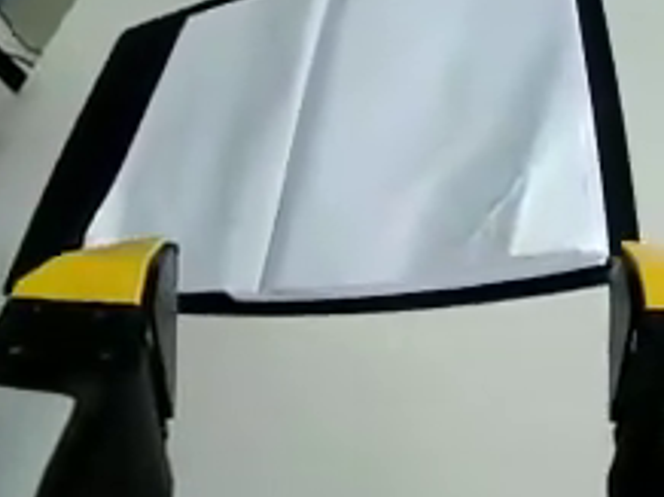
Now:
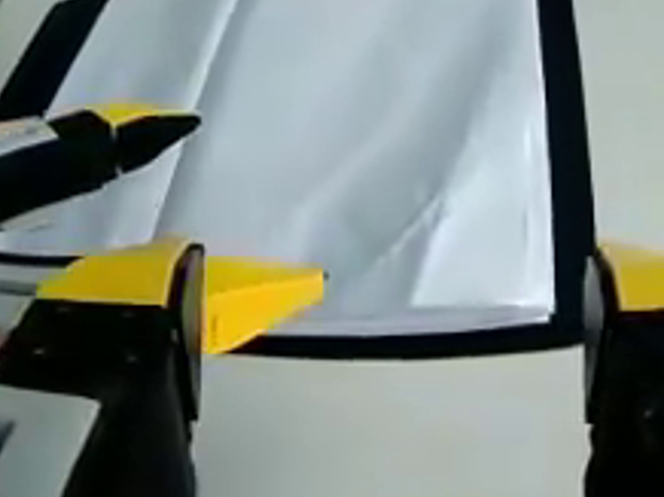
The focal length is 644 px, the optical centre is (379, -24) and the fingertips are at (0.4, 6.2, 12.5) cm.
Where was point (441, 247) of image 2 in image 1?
[528, 210]
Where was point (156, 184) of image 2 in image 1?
[270, 185]
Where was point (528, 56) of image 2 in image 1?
[576, 70]
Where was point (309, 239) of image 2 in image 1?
[420, 215]
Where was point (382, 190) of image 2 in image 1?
[477, 173]
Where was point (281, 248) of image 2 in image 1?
[397, 224]
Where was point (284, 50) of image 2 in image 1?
[372, 70]
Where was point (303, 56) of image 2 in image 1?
[390, 75]
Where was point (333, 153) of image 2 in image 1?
[430, 149]
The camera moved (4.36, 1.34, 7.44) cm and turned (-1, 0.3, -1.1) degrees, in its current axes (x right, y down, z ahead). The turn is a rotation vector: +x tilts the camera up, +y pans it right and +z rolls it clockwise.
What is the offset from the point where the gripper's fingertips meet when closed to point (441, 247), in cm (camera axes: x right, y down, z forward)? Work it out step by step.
Same point in image 1: (528, 210)
Lens distortion: too large to triangulate
Estimated depth ≈ 20.8 cm
Right of the camera ≈ 2.1 cm
Down from the camera ≈ 9.4 cm
Offset = (right, down, depth) - fingertips = (2.1, 9.4, 20.8) - (0.4, 6.2, 12.5) = (1.7, 3.2, 8.3) cm
Would the fingertips close on that exact spot? no
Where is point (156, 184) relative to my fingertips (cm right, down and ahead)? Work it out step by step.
Same point in image 1: (270, 185)
Lens distortion: too large to triangulate
Estimated depth ≈ 30.5 cm
Right of the camera ≈ -11.5 cm
Down from the camera ≈ 10.7 cm
Offset = (right, down, depth) - fingertips = (-11.5, 10.7, 30.5) - (0.4, 6.2, 12.5) = (-11.9, 4.5, 18.0) cm
Would the fingertips close on that exact spot? no
